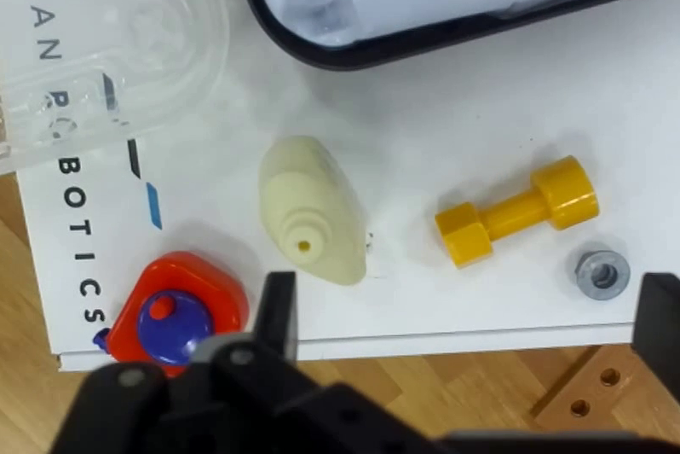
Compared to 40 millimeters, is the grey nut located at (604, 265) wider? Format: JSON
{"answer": false}
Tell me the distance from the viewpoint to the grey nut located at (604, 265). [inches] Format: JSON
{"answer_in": 11.8}
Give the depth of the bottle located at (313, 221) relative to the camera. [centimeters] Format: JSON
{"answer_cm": 20.6}
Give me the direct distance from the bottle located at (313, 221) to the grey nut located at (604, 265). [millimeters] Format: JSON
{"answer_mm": 165}
